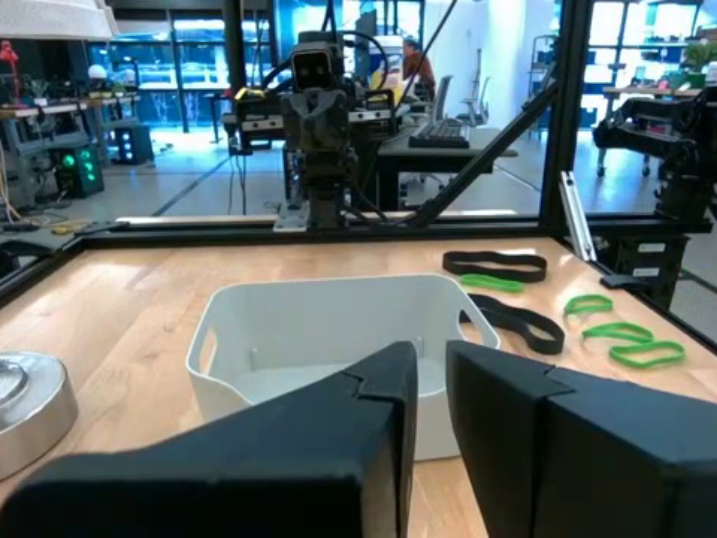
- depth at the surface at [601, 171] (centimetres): 401.5
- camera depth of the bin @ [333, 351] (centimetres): 41.0
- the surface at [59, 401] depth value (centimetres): 34.8
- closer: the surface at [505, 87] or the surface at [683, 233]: surface at [683, 233]
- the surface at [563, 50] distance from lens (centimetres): 66.3
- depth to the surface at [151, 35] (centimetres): 395.9
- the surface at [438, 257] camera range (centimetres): 66.4
